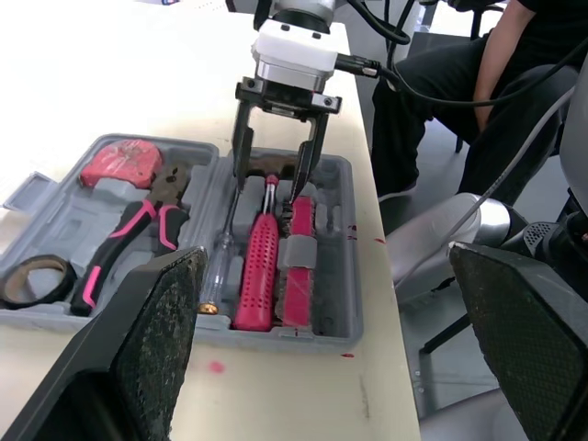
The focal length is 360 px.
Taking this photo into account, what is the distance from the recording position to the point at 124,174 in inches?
12.58

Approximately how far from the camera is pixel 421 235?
460 millimetres

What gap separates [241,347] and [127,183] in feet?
0.59

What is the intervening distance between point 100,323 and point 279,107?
22.9 centimetres

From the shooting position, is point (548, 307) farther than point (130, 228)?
No

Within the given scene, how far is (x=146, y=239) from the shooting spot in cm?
27.5

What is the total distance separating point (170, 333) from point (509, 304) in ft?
0.23

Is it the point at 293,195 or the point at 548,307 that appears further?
the point at 293,195

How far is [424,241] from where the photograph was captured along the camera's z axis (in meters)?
0.45

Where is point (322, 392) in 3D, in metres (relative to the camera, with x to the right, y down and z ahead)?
(0.015, 0.103, 0.216)

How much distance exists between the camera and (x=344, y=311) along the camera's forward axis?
0.24 metres

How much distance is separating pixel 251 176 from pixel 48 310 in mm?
179

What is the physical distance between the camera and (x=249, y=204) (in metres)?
0.30

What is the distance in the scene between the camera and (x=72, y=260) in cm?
25.6

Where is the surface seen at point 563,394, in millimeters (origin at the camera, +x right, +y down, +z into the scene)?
(45, 29, 61)

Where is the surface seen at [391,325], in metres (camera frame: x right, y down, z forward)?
(0.065, 0.071, 0.249)

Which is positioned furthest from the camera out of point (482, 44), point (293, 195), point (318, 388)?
point (482, 44)

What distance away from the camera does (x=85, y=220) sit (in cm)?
28.9

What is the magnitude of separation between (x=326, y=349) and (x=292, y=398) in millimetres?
34

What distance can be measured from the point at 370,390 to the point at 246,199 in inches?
6.74

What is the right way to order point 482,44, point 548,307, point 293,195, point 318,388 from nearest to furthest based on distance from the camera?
1. point 548,307
2. point 318,388
3. point 293,195
4. point 482,44

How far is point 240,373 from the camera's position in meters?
0.22

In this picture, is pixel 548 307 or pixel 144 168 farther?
pixel 144 168
